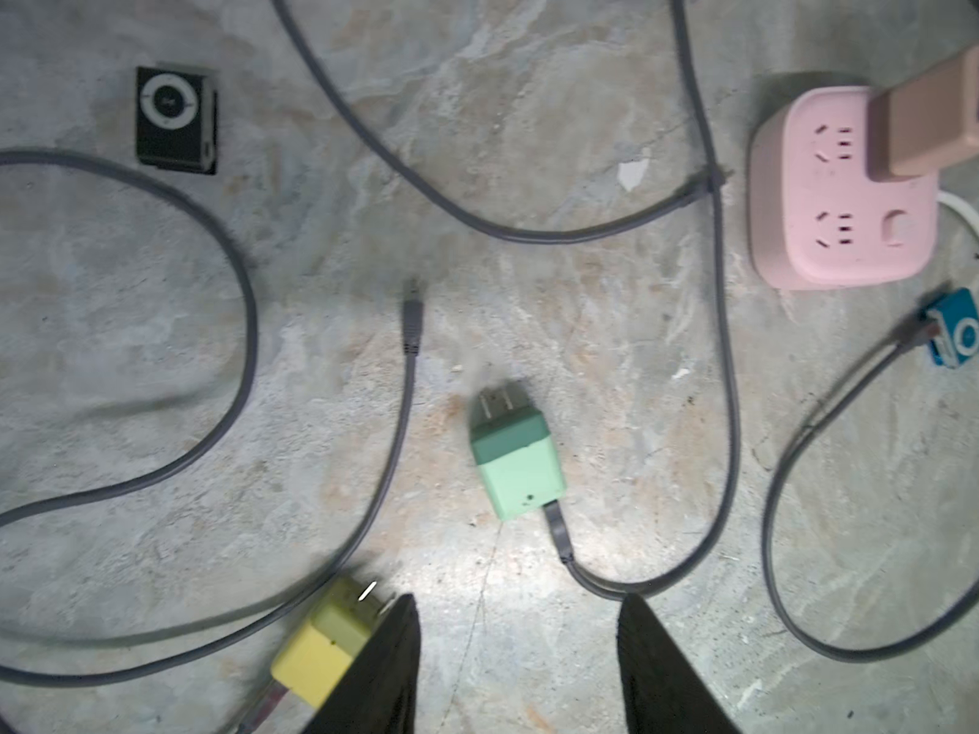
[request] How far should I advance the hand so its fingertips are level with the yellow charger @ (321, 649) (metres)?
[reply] Still 0.061 metres.
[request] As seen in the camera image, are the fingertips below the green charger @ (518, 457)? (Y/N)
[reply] Y.
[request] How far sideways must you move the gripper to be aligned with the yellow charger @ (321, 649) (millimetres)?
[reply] Maybe 97 millimetres to the left.
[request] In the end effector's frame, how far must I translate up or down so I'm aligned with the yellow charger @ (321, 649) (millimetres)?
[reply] Move 116 millimetres down.
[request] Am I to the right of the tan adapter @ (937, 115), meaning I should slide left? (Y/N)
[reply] N
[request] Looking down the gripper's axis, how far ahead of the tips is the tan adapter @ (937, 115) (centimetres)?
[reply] 15.5 centimetres along the approach axis.
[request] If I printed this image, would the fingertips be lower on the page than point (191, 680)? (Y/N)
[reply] N.
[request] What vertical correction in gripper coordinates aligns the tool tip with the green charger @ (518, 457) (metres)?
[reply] It's 0.042 metres down in the gripper's frame.
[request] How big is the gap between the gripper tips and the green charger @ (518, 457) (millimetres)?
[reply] The gap is 115 millimetres.
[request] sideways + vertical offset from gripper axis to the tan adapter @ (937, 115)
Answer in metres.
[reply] Move 0.192 metres to the right and 0.103 metres up.
